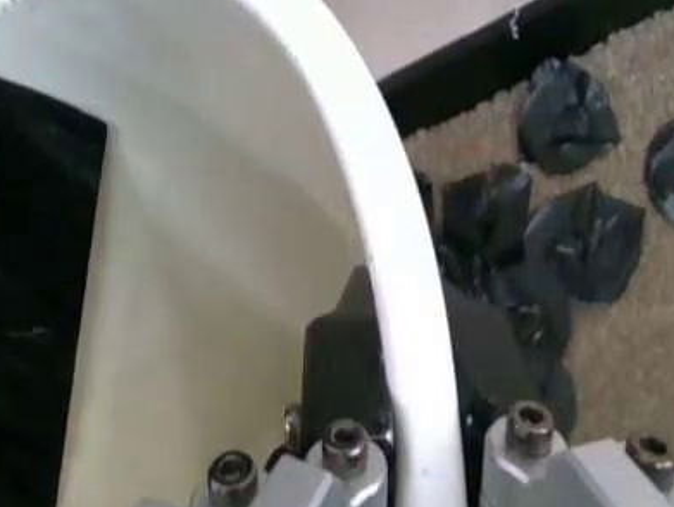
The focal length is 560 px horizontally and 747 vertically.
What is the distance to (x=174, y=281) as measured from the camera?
217 millimetres

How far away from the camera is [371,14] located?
381mm

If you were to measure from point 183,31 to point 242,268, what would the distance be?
0.240 feet

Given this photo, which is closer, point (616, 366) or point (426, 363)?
point (426, 363)

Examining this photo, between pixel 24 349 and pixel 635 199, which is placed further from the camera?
pixel 635 199

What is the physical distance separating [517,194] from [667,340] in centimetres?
12.1

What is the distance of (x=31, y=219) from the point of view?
19.4 cm

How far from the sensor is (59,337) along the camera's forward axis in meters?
0.206

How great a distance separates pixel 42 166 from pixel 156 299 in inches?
2.13

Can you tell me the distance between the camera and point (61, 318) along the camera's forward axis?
0.673ft

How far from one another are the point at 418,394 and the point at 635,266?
1.053 ft

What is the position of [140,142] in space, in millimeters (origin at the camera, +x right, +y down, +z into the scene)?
(-68, -29, 195)

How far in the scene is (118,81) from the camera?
0.181 meters

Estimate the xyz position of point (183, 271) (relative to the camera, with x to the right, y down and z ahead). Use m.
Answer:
(-0.059, 0.005, 0.216)

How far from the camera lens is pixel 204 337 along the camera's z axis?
0.224 m

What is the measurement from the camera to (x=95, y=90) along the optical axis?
0.605 feet

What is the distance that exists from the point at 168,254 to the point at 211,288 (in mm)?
19

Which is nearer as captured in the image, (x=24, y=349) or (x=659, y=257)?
(x=24, y=349)

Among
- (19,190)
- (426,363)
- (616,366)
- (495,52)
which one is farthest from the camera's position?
(495,52)

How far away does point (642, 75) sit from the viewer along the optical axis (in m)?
0.401

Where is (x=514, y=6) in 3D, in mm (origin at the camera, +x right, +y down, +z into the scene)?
(123, -128, 393)

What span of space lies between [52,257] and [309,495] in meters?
0.162

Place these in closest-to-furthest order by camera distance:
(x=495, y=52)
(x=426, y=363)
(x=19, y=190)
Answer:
(x=426, y=363) < (x=19, y=190) < (x=495, y=52)
